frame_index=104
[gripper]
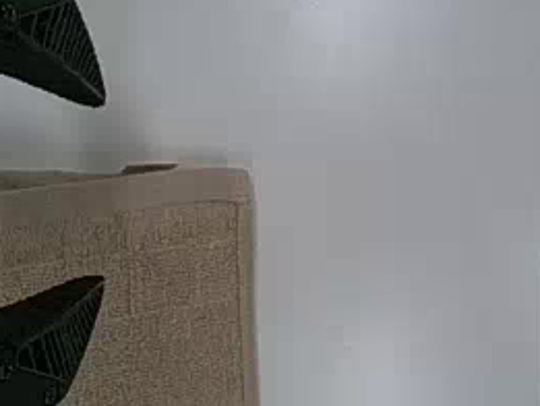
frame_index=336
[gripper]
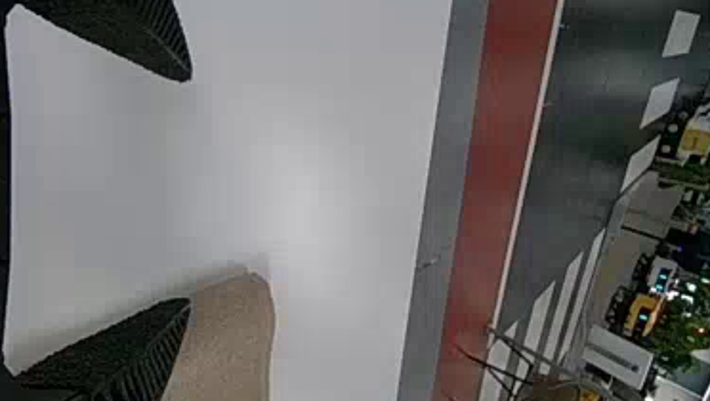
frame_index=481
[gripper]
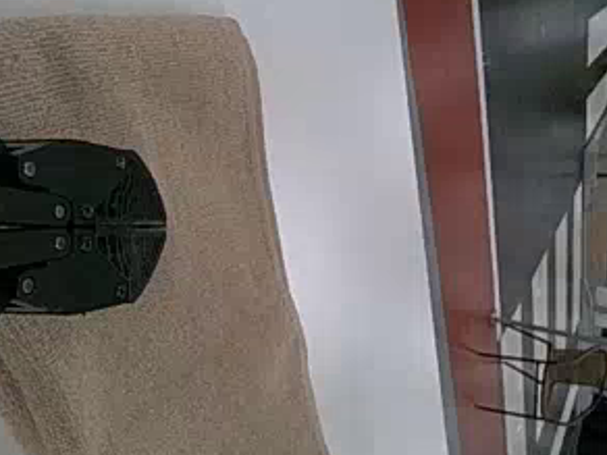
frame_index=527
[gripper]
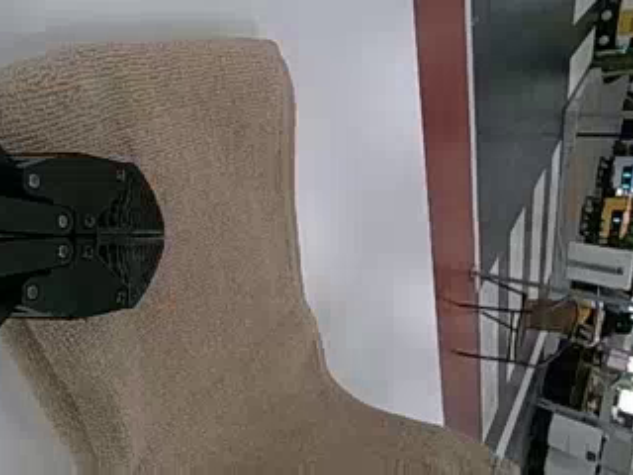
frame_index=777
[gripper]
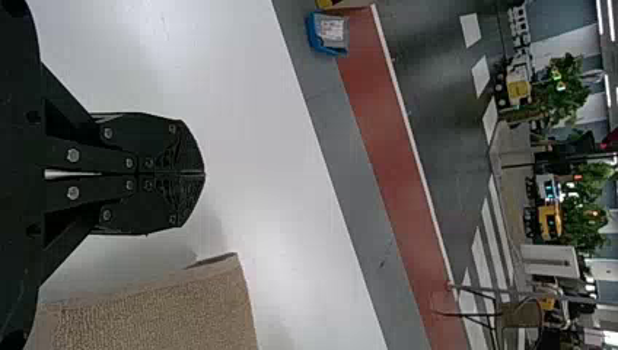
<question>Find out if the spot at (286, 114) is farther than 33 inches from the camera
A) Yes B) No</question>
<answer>B)</answer>
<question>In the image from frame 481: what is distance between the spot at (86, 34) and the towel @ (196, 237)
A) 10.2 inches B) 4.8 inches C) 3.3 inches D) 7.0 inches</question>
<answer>B)</answer>
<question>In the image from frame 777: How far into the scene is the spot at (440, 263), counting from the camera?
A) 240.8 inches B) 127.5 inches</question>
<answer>B)</answer>
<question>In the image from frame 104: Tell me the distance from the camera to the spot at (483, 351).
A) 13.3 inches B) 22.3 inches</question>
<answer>A)</answer>
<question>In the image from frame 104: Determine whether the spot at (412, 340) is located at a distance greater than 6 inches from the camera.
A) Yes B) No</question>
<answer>A)</answer>
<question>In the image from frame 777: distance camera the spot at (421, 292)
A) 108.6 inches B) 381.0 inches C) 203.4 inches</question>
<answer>A)</answer>
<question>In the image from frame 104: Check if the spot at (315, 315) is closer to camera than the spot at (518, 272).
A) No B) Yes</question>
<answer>B)</answer>
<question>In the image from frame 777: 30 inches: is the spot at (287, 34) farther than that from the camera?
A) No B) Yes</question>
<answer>B)</answer>
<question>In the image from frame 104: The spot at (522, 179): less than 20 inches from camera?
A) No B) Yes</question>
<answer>B)</answer>
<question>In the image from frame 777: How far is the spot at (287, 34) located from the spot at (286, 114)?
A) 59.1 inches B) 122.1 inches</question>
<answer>A)</answer>
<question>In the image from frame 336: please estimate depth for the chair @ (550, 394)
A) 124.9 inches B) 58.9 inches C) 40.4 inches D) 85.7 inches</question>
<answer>A)</answer>
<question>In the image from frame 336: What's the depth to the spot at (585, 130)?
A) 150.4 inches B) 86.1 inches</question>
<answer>A)</answer>
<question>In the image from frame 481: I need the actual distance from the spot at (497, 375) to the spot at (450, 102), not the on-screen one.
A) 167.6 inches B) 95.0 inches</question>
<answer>B)</answer>
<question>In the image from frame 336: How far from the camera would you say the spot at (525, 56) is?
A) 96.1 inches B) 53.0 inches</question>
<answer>A)</answer>
